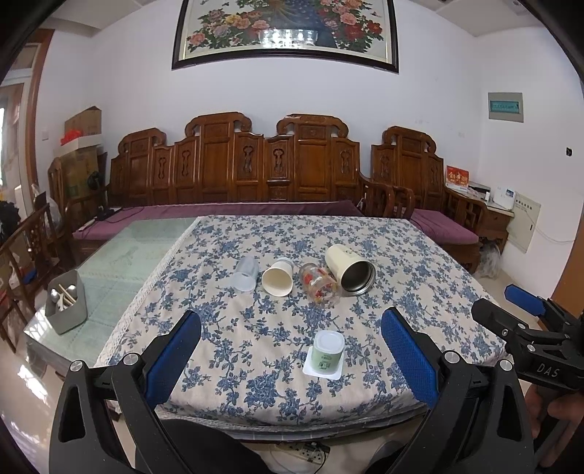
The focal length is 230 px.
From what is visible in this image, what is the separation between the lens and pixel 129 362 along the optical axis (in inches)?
2.51

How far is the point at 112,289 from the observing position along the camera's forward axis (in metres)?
0.475

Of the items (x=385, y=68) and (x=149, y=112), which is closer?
(x=385, y=68)

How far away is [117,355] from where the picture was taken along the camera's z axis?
300 millimetres

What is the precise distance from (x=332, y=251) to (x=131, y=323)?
20.46 inches

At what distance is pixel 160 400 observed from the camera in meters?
0.063

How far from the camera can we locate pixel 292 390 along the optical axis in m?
0.300

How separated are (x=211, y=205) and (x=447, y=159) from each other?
2035mm

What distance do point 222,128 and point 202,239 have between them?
1.120m

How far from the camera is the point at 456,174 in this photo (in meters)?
1.548

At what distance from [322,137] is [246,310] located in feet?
4.710

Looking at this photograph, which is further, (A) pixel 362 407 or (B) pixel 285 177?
(B) pixel 285 177

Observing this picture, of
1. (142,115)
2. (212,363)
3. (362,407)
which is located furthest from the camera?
(142,115)

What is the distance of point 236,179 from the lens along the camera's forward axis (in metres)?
1.567

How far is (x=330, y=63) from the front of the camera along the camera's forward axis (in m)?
1.278

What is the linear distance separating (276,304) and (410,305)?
0.319m

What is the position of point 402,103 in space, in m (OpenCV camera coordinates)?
(0.899, -1.190, 1.392)

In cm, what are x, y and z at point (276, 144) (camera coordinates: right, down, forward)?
(-11.7, -75.3, 151.2)

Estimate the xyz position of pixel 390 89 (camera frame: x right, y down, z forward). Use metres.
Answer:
(0.793, -1.279, 1.350)

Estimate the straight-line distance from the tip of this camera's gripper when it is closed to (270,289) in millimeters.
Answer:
392

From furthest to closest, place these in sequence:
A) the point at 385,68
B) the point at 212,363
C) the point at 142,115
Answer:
the point at 142,115
the point at 385,68
the point at 212,363

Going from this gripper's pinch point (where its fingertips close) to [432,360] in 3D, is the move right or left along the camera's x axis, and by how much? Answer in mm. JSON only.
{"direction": "right", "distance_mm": 56}

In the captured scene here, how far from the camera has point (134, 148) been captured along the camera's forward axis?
57.19 inches

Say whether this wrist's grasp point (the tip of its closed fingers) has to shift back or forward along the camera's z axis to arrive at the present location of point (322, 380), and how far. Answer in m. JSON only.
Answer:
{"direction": "forward", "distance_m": 0.187}

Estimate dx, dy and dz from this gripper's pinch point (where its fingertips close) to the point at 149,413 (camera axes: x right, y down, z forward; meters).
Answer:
(-0.044, 0.016, -0.086)

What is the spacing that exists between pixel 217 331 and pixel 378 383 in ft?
1.015
